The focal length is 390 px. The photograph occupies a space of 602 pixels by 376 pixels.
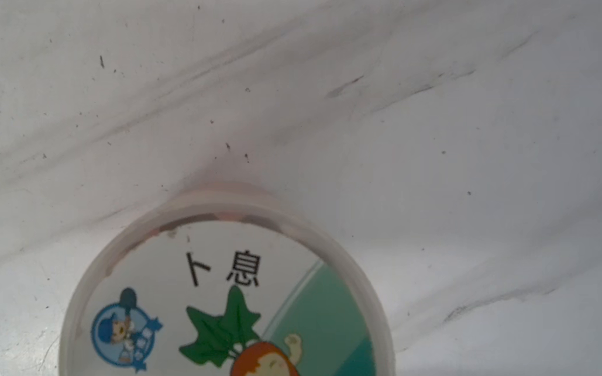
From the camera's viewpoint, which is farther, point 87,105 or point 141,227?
point 87,105

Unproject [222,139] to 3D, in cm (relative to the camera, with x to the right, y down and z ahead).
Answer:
(-3.6, -2.0, 17.1)

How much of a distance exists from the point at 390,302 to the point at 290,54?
4.41 inches

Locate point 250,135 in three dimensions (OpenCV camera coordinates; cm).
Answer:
(-2.4, -2.1, 17.4)

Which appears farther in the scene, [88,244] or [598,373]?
[598,373]

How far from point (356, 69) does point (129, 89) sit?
9.8 centimetres

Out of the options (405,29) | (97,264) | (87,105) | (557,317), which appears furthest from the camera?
(557,317)

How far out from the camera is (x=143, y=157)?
6.51 inches

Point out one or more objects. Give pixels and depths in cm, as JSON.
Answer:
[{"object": "seed container", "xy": [228, 368], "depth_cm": 9.2}]

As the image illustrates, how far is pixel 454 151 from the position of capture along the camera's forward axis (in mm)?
190

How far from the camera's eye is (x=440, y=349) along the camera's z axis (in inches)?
7.70

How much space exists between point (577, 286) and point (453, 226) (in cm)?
6.0

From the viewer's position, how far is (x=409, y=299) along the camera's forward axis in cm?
19.1

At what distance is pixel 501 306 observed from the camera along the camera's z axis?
19.8 cm

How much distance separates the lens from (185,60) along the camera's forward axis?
0.166 meters

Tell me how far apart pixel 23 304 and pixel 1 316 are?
13 mm

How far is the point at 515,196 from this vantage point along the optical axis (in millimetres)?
196

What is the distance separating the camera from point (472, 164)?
191 millimetres
